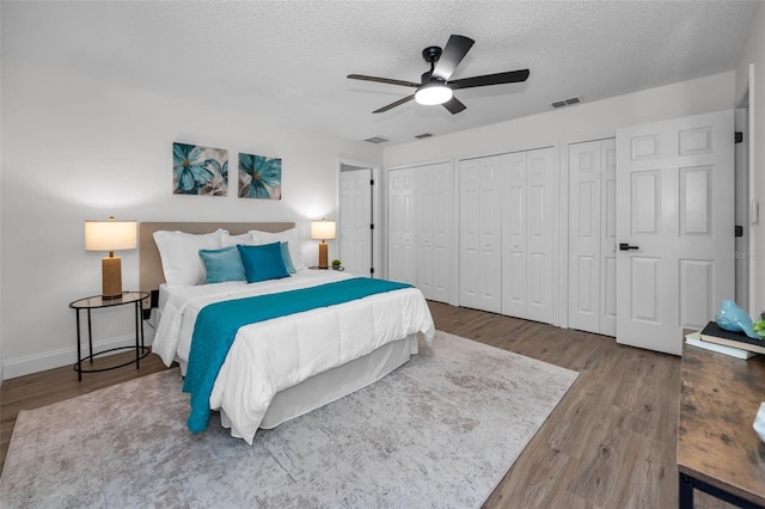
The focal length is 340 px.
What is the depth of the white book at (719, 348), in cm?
144.2
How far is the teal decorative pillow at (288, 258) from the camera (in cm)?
375.0
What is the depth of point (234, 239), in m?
3.662
